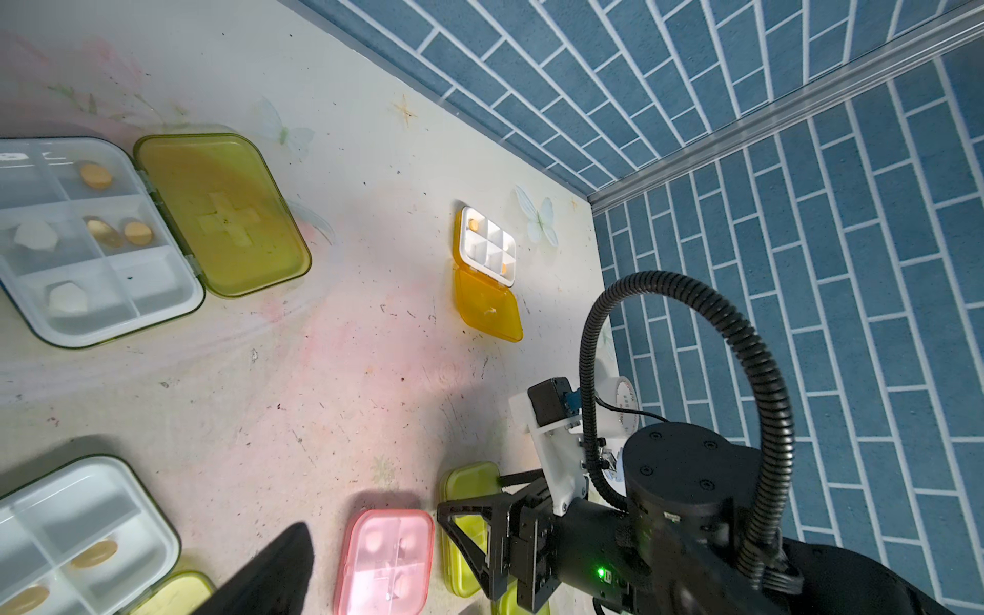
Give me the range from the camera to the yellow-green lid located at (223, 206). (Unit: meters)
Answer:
around 0.231 metres
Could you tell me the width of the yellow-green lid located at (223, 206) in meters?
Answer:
around 0.072 metres
